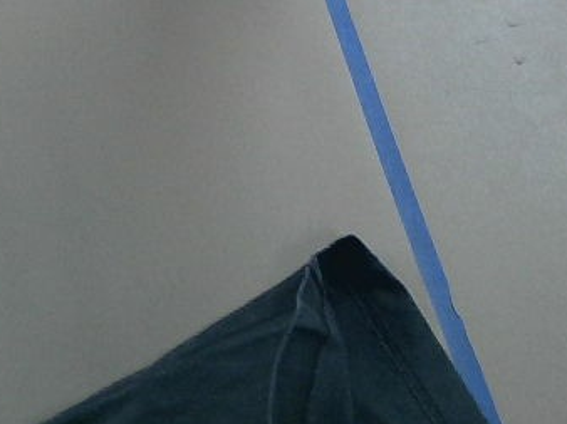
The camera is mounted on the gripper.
Q: What's the z-distance of point (213, 193) from the camera? A rough figure will do.
A: Estimated at 383mm.
Q: What's the z-distance of point (66, 36) from the camera? A rough figure will do.
A: Estimated at 437mm.
Q: What's the z-distance of point (183, 57) from the camera? A rough figure will do.
A: Estimated at 416mm.
Q: What's the z-distance of point (524, 421) from the camera? A rough figure will do.
A: Estimated at 315mm.
Q: What's the z-distance of point (487, 205) from the camera? A rough figure will do.
A: Estimated at 353mm.
Q: What's the z-distance of point (460, 155) from the camera? A rough figure will do.
A: Estimated at 364mm.
Q: Can you tell how far point (39, 121) is from the camera? A rough figure will do.
A: Estimated at 421mm.
